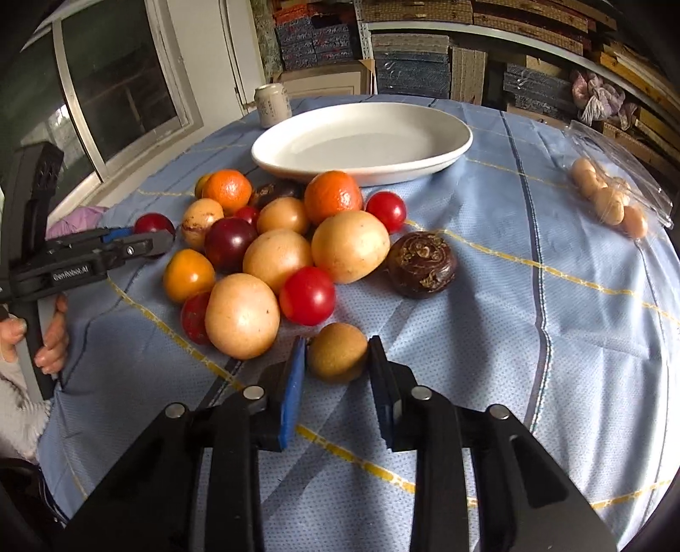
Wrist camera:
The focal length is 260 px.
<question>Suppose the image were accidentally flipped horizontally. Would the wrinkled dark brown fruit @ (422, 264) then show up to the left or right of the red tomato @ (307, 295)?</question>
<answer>Left.</answer>
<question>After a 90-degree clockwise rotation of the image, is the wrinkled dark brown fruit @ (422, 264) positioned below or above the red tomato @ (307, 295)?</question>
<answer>Below.</answer>
